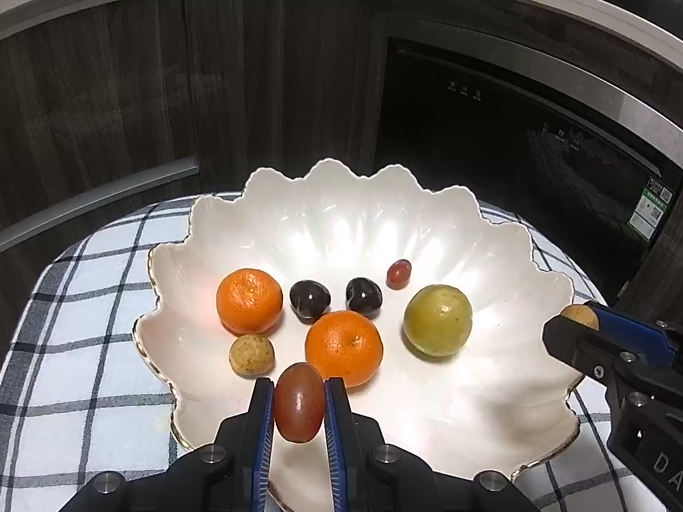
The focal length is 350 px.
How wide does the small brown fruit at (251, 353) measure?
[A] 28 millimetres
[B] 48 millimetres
A
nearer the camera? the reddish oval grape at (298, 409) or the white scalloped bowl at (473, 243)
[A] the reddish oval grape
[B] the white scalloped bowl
A
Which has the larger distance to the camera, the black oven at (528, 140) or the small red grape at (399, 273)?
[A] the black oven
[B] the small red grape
A
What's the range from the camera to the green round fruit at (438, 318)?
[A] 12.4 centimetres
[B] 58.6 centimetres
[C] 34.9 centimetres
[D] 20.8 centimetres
D
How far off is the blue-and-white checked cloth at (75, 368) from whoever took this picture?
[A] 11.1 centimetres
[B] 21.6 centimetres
B
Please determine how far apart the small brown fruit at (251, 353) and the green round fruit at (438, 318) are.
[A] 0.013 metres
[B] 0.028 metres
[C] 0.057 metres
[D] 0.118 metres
D
